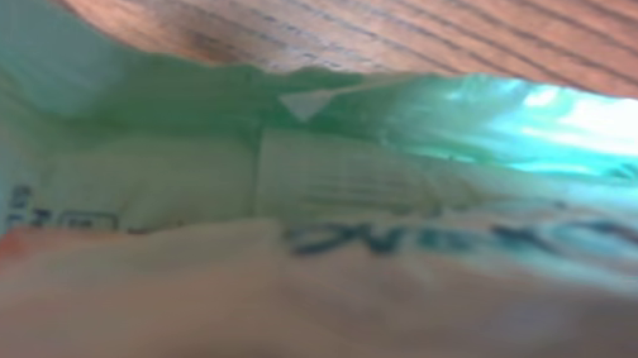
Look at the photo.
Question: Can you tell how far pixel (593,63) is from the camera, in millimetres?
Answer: 163 mm.

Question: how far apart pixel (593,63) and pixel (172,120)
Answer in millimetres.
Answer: 158 mm.

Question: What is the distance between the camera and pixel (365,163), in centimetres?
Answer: 14.9 cm.

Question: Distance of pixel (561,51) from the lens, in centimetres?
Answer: 15.9 cm.

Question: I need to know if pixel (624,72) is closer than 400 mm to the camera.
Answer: Yep.

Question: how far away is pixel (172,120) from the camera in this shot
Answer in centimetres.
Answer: 13.6 cm.

